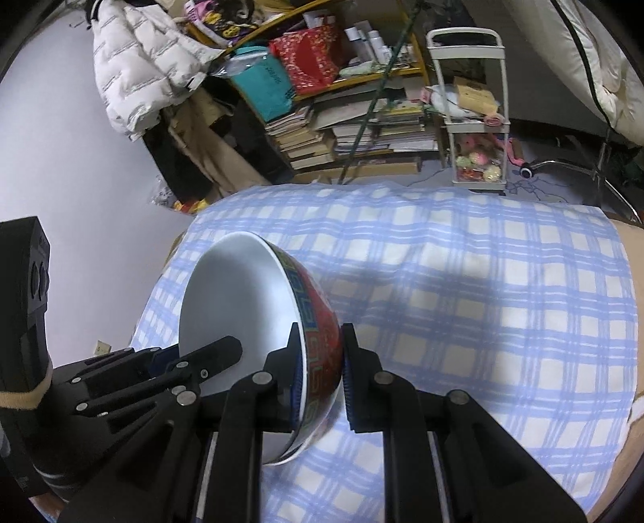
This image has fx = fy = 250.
* **measured depth of the surface at (134, 312):** 104 cm
* **measured depth of the surface at (340, 263):** 31 cm
* **measured depth of the surface at (353, 79):** 66 cm
* **measured depth of the surface at (328, 108):** 85 cm
* **measured depth of the surface at (191, 213):** 114 cm
